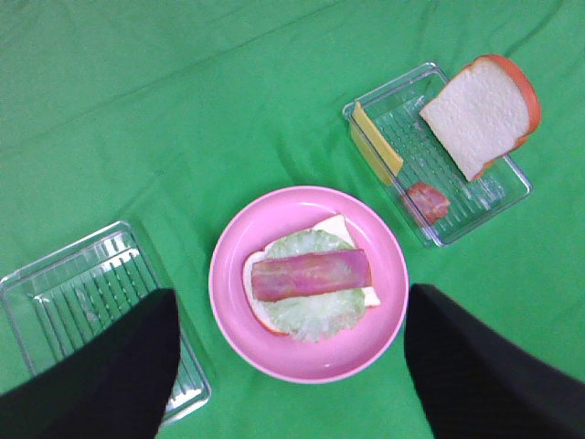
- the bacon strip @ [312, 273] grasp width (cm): 4.3
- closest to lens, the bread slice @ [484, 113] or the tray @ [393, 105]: bread slice
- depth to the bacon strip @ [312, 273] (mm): 475
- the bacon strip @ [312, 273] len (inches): 4.9
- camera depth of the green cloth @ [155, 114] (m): 0.555
